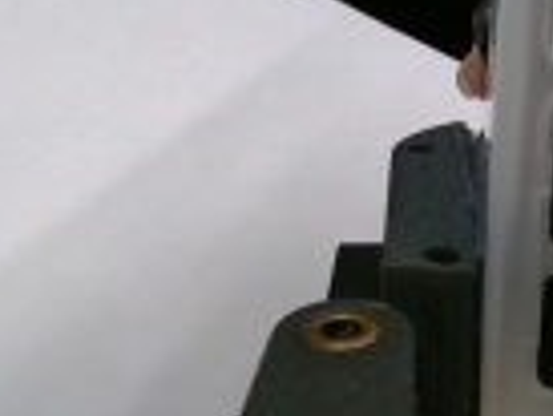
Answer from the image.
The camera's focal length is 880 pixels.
Query: How far is point [22, 353] from me, looking through this camera? In inches, please.
Result: 11.2 inches
Query: What is the depth value of point [66, 6]? In inches, please.
Result: 17.7 inches
Query: What's farther from the viewpoint: point [534, 248] or point [300, 54]?
Result: point [300, 54]
